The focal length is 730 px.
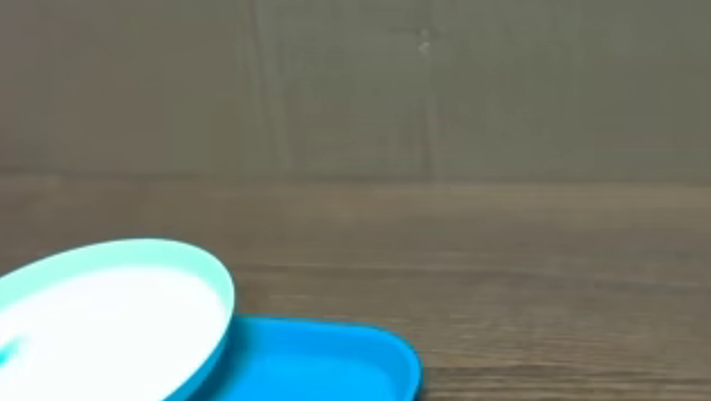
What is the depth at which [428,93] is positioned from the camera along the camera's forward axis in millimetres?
625

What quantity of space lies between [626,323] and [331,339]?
0.175 meters

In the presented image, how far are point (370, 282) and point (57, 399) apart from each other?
20.0cm

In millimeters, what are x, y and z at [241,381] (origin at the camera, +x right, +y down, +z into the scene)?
(-62, 102, 418)

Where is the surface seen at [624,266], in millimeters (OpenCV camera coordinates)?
(182, 45, 476)

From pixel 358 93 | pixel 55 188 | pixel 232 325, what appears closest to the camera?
pixel 232 325

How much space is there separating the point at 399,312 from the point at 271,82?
0.287 metres

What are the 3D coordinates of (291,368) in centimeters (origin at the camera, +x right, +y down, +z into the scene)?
(-3.5, 9.6, 42.2)

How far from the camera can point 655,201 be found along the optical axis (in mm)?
557

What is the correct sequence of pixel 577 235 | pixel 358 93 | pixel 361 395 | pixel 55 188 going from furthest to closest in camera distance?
1. pixel 55 188
2. pixel 358 93
3. pixel 577 235
4. pixel 361 395

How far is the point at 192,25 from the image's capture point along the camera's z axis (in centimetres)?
67.0

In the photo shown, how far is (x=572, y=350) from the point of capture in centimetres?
40.3

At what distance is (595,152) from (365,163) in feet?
0.673

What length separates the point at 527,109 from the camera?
1.975 ft

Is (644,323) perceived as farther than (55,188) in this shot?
No

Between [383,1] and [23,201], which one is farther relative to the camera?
[23,201]

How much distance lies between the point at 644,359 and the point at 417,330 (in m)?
0.135

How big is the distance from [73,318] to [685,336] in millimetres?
377

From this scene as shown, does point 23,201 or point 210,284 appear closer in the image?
point 210,284

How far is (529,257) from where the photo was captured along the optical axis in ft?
1.662

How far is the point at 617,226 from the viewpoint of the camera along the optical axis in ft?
1.741

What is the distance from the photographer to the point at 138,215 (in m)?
0.668

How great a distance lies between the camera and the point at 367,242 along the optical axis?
1.845 ft
